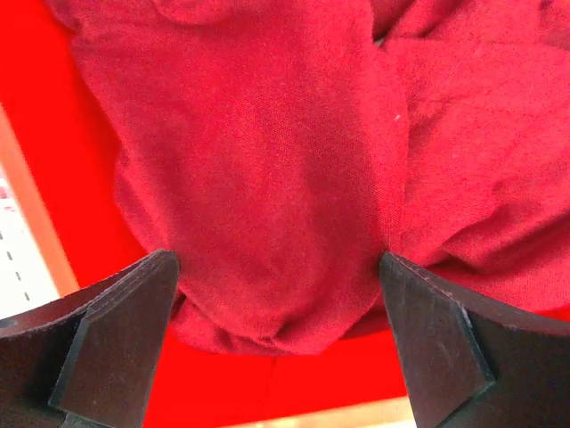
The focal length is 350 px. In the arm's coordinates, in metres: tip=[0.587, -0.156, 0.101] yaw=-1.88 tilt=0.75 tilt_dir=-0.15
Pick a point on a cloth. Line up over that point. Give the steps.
Cloth: at (296, 151)
Where the gripper would land: (281, 253)
Offset right in the picture ≈ 0.006 m
Offset up in the picture ≈ 0.046 m
Picture right, in the arm's axes = (cos(yaw), sin(yaw)) = (cos(-1.88), sin(-1.88)) = (-0.304, -0.953)
Picture up, in the arm's axes = (-sin(yaw), cos(yaw)) = (0.953, -0.304)
Move = offset right · picture right + offset up · picture up = 0.006 · (-0.304, -0.953) + 0.046 · (0.953, -0.304) = (0.042, -0.020) m
Goal = tip + move = (0.587, -0.156) + (0.042, -0.020) = (0.629, -0.176) m
Distance to move = √(0.042² + (-0.020)²) = 0.047 m
Lined up already (within 0.02 m)? 0.047 ≥ 0.02, so no
